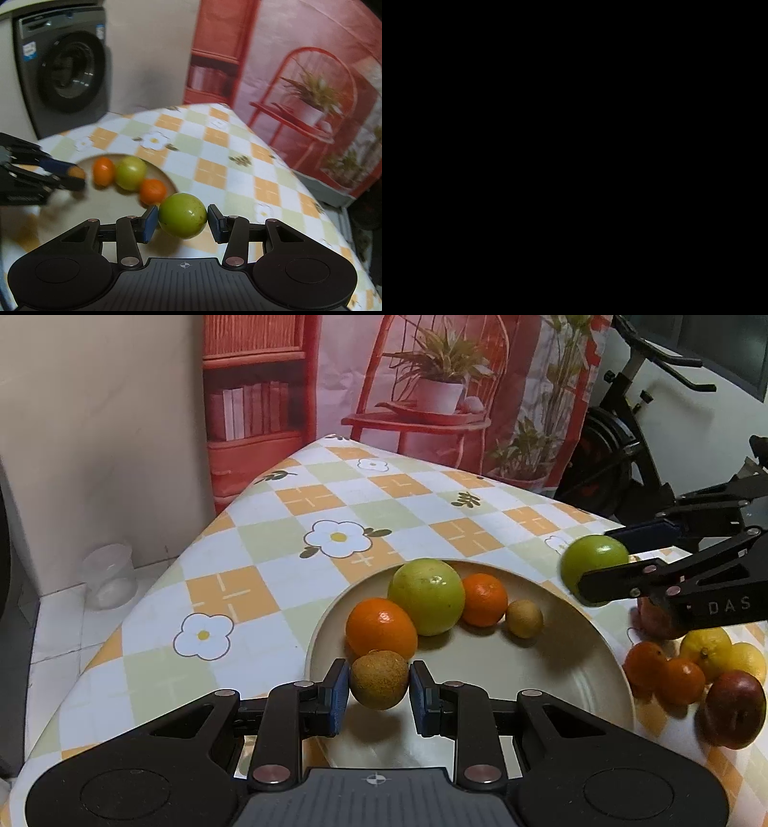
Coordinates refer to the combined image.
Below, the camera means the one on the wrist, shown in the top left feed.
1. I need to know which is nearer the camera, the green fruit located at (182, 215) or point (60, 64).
the green fruit located at (182, 215)
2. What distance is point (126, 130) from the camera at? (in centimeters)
about 34.9 cm
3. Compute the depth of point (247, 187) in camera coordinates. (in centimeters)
about 29.5 cm
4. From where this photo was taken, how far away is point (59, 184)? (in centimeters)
about 16.1 cm
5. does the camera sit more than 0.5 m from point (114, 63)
yep
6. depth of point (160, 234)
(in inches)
about 8.3 in
